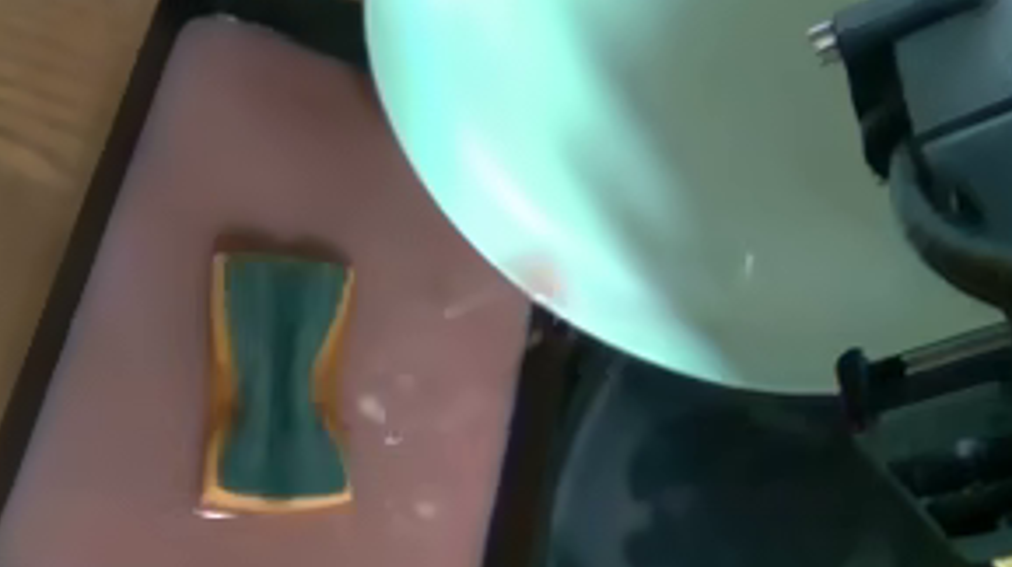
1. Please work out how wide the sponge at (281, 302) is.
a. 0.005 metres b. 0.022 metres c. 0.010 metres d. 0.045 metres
d
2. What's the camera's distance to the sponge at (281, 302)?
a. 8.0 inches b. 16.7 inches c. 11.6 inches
b
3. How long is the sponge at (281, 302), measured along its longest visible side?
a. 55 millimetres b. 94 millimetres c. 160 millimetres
b
